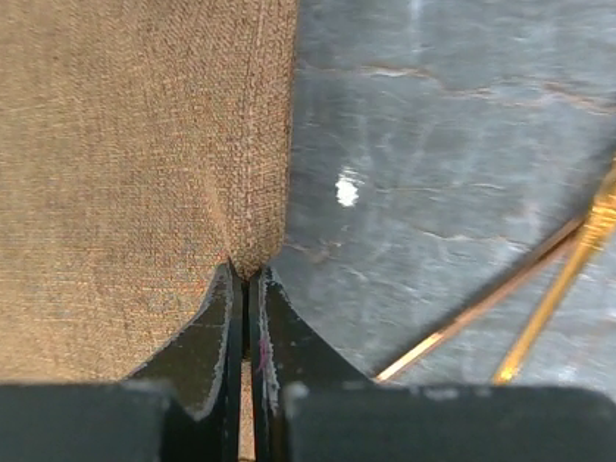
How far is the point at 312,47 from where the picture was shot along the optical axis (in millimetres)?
192

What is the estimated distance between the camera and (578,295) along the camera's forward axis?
224 mm

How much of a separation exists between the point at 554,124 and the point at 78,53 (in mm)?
164

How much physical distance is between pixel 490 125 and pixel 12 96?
16.6 centimetres

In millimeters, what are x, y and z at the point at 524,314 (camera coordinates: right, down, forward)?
(81, 31, 226)

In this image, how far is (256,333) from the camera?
103 mm

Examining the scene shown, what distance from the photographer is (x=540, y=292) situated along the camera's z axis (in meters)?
0.22

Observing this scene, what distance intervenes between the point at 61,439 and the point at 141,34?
17.2 centimetres

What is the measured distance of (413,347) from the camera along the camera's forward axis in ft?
0.75

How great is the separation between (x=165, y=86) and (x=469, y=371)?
0.16m

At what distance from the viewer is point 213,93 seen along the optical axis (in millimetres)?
186

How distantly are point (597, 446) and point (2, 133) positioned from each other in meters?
0.21

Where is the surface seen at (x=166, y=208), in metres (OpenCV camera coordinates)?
(-0.049, -0.008, 0.196)

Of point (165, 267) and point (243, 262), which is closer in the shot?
point (243, 262)

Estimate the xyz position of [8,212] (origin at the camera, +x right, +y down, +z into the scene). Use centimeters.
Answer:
(-10.9, -0.6, 20.0)

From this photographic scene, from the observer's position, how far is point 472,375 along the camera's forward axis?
0.23 meters

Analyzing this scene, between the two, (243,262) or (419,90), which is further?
(419,90)

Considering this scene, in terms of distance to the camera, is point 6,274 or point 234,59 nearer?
point 234,59

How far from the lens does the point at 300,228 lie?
213mm

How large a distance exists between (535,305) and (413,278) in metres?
0.05

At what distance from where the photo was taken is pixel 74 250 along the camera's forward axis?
20.2 centimetres

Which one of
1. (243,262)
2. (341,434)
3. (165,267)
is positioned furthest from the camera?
(165,267)

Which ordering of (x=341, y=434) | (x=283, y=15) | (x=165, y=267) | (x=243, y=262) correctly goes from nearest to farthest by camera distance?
(x=341, y=434) → (x=243, y=262) → (x=283, y=15) → (x=165, y=267)
